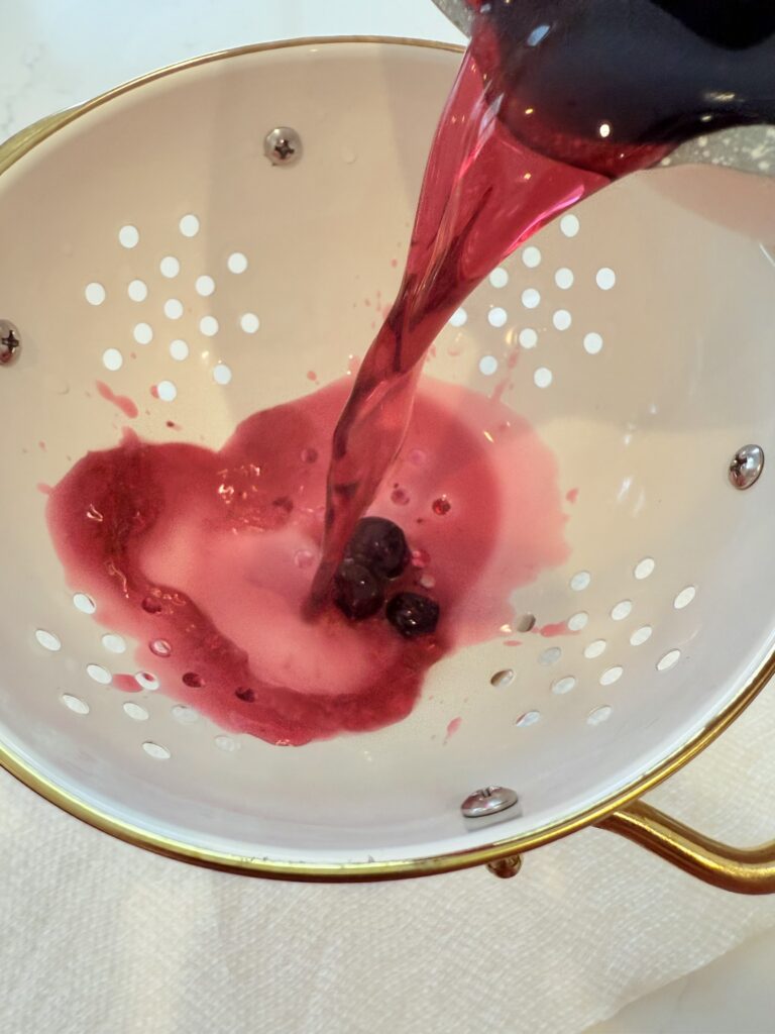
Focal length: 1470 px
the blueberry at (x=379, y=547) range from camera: 14.7 in
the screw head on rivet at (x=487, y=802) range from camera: 11.5 in
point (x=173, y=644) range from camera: 13.6 in
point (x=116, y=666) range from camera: 13.0 in
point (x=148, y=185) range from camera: 13.7 in
